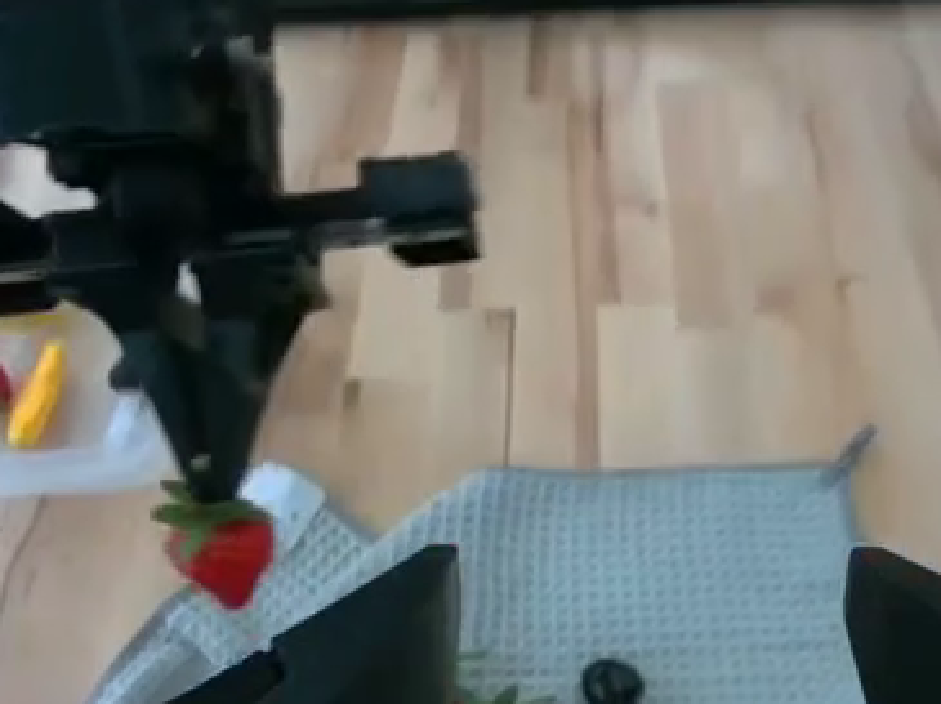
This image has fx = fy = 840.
Quick one: lateral offset from the jaws to the red strawberry located at (225, 555), in millimetres? Return JSON. Count right as positive. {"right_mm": -124}
how far is the dark berry located at (612, 687) in front of gripper along the direction its pointing
In millimetres, please. Return JSON. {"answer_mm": 177}
How far in front of the tool tip does the red strawberry located at (225, 555) sit along the gripper's axis, ignoring sideways offset, in millimetres? Return JSON. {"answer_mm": 141}
